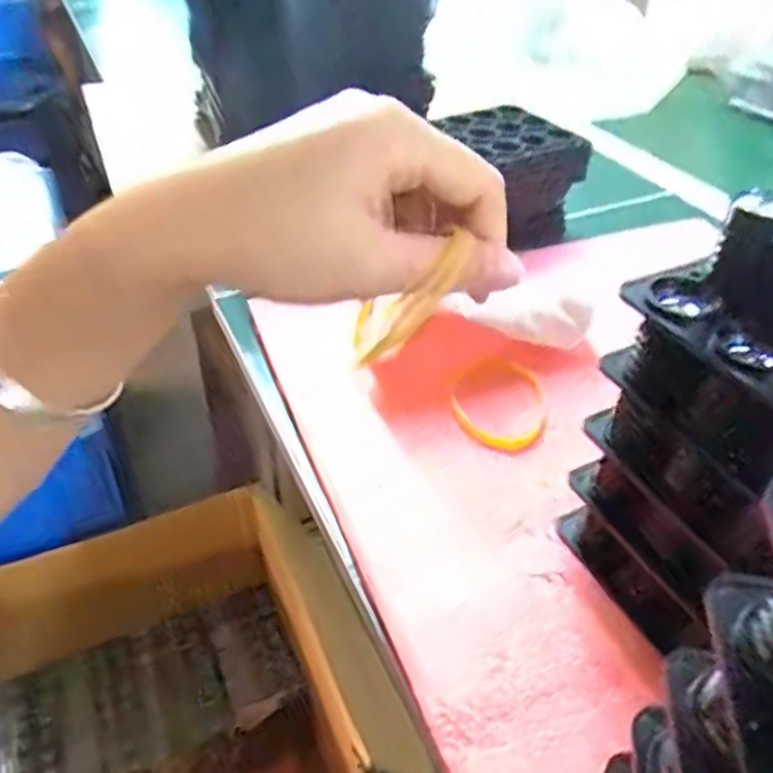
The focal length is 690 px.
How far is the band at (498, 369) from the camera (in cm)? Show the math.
Edge pixels: (450, 405), (546, 405)
True span: about 5.6 cm
Span in the image = 546 - 450 = 96 px
Distance from the camera = focal length * true span / span in the image = 690 * 5.6 / 96 = 40.2 cm
